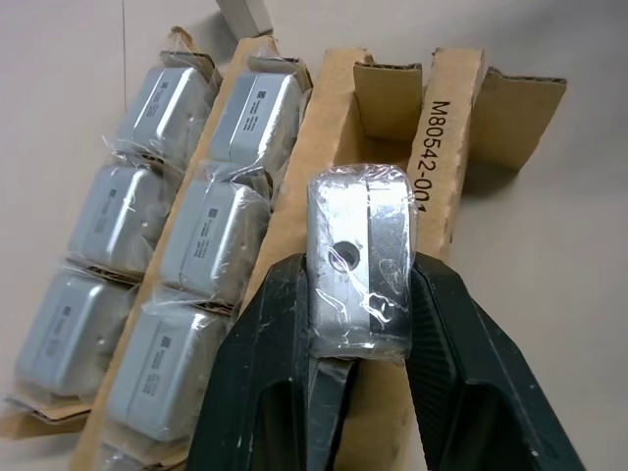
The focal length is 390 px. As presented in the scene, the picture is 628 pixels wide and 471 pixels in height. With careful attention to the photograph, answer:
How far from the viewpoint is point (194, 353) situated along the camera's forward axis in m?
0.122

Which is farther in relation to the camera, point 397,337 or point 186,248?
point 186,248

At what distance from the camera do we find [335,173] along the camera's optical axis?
95 mm

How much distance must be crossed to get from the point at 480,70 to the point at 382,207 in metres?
0.086

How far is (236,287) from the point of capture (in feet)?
0.429

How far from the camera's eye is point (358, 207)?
89mm

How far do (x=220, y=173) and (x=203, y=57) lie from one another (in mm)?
64

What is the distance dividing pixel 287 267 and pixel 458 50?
0.111 meters

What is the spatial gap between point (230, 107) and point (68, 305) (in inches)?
3.71

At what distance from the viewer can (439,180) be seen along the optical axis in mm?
128

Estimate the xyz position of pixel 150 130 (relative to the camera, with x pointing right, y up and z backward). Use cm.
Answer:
(-6.6, 4.4, -15.5)

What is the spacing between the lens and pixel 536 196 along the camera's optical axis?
0.508 feet

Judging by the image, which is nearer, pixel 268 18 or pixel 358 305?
pixel 358 305

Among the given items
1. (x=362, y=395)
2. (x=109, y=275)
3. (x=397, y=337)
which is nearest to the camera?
(x=397, y=337)

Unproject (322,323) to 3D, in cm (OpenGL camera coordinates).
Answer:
(0.2, -1.8, -8.2)

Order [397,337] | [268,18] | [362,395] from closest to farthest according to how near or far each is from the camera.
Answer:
[397,337], [362,395], [268,18]

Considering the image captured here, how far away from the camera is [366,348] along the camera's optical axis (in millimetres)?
81

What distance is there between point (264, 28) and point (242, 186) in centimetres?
13.6

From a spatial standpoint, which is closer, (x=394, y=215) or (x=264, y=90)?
(x=394, y=215)

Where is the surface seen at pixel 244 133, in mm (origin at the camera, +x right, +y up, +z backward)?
(-25, 38, -141)

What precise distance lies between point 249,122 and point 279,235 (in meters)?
0.044

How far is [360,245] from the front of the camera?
0.283ft

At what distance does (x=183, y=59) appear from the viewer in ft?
0.546
